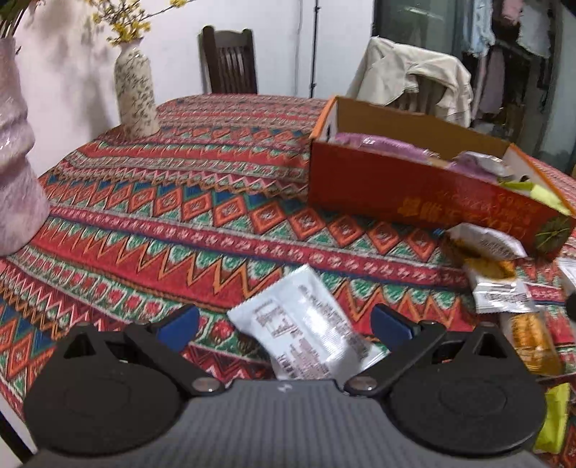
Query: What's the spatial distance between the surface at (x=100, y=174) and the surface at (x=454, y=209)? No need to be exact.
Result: 44 cm.
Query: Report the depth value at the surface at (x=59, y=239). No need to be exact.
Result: 21 cm.
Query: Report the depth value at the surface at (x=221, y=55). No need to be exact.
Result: 76 cm.
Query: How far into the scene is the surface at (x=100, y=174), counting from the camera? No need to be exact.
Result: 31 cm.
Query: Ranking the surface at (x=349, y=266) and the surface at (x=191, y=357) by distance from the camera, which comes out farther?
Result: The surface at (x=349, y=266).
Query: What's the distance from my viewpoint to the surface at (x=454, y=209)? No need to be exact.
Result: 21 cm.
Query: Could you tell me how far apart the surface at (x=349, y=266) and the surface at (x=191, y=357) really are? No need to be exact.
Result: 13 cm.
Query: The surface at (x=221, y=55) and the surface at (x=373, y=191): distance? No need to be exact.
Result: 85 cm.
